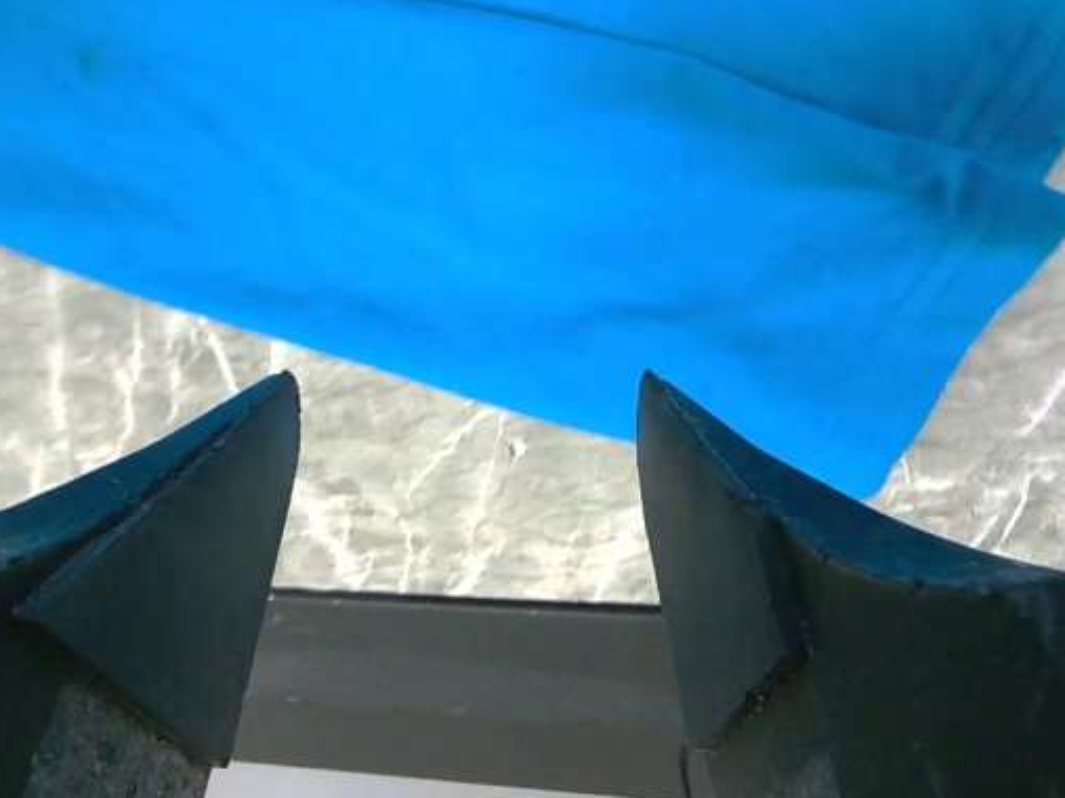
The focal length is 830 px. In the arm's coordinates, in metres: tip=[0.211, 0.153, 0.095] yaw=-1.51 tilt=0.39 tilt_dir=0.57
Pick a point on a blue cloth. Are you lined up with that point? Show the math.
Blue cloth: at (511, 99)
Where the gripper would land: (538, 204)
Error right in the image ≈ -0.007 m
Error up in the image ≈ 0.028 m
Image right, in the arm's axes = (cos(yaw), sin(yaw)) = (cos(-1.51), sin(-1.51)) = (0.061, -0.998)
Image up, in the arm's axes = (-sin(yaw), cos(yaw)) = (0.998, 0.061)
Move = error right × image right + error up × image up = -0.007 × (0.061, -0.998) + 0.028 × (0.998, 0.061) = (0.028, 0.009) m
Goal = tip + move = (0.211, 0.153) + (0.028, 0.009) = (0.239, 0.162) m
Distance to move = √(0.028² + 0.009²) = 0.029 m
Lined up (within 0.02 m)? 0.029 ≥ 0.02, so no
